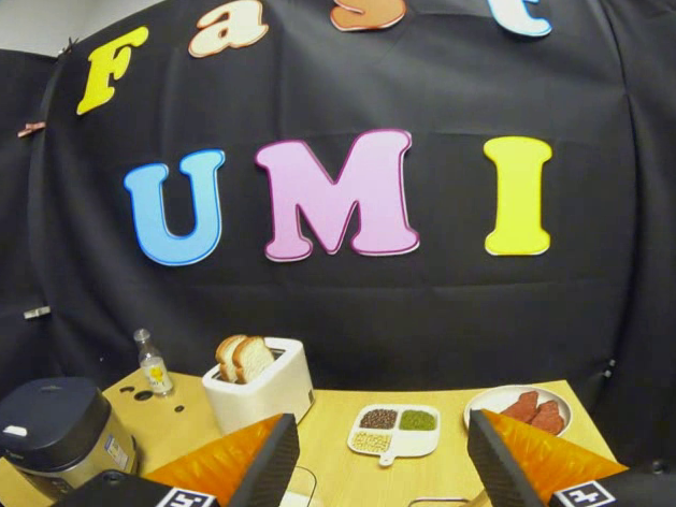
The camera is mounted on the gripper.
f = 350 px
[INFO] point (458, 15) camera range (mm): 640
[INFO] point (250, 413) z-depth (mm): 500
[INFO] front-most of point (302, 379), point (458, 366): point (302, 379)
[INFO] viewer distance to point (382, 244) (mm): 742
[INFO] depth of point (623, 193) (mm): 638
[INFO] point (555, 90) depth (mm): 632
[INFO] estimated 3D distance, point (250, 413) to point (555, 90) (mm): 1019
